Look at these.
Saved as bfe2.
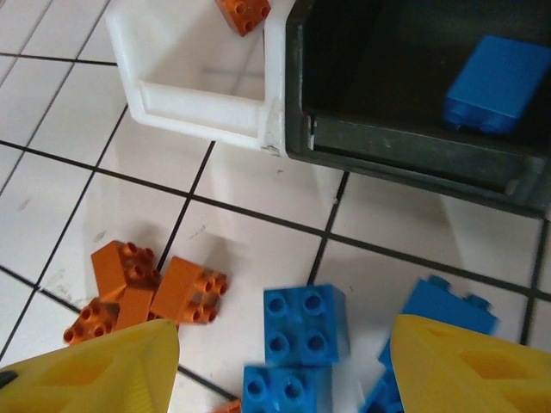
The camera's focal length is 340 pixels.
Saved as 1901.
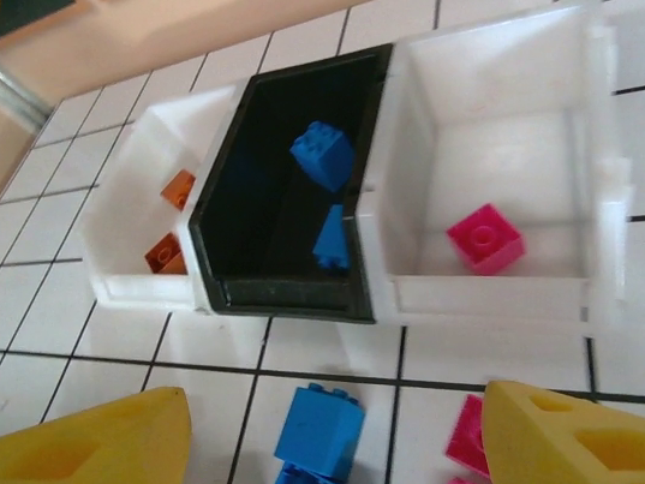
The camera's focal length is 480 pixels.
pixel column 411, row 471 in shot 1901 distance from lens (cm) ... 24.9
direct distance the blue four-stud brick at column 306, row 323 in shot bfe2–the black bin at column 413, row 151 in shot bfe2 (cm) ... 8.9
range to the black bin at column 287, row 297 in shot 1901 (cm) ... 29.7
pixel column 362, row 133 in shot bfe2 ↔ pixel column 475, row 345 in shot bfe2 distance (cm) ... 11.0
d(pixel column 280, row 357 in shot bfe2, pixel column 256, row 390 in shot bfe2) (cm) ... 1.7
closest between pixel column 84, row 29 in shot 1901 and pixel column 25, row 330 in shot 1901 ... pixel column 25, row 330 in shot 1901
